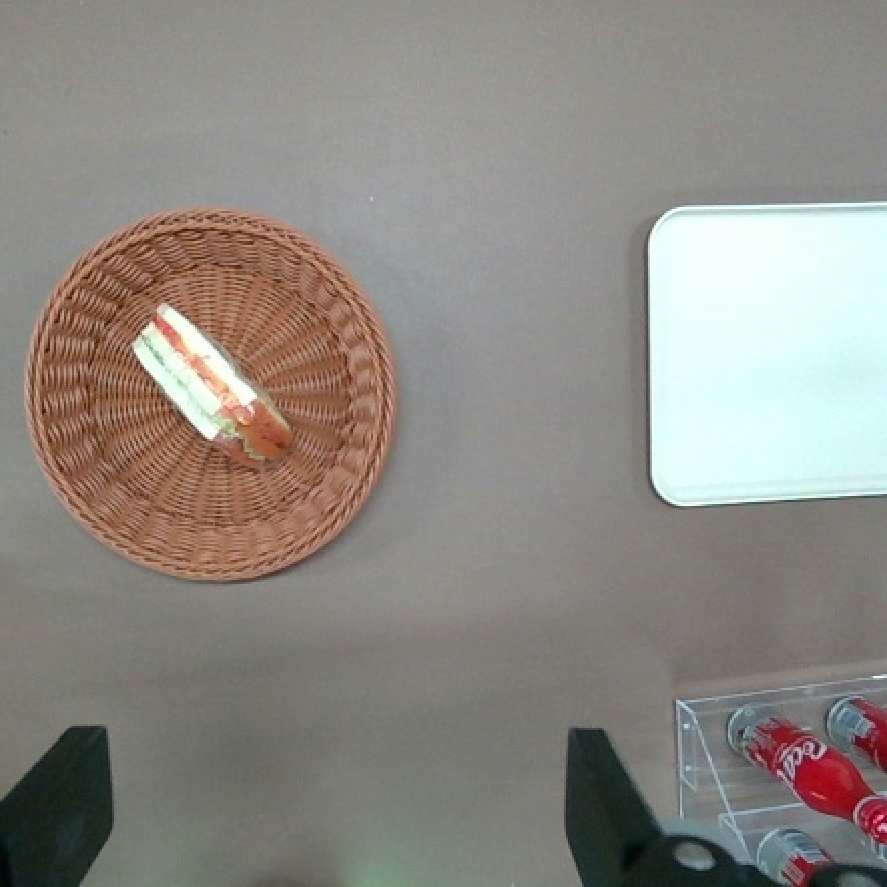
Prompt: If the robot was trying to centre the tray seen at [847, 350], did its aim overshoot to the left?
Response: yes

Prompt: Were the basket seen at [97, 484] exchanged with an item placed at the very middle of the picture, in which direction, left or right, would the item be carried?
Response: left

